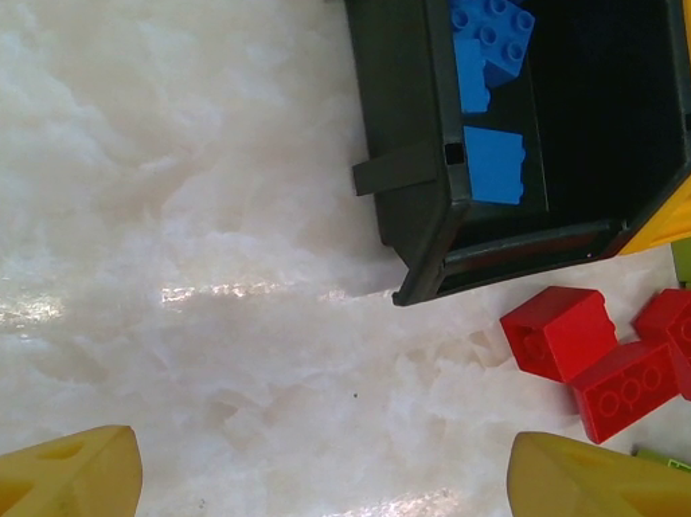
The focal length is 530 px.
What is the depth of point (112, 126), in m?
0.21
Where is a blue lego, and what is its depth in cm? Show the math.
Location: (495, 152)
Edges: (494, 130), (494, 202)
Size in pixels = 202 - 130 = 72 px
Real size ≈ 3.1 cm
Distance = focal length · real size / size in pixels = 530 · 3.1 / 72 = 22.8 cm
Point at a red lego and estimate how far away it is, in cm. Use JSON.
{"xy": [676, 318], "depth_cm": 29.3}
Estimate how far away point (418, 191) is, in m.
0.20
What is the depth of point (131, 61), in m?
0.21
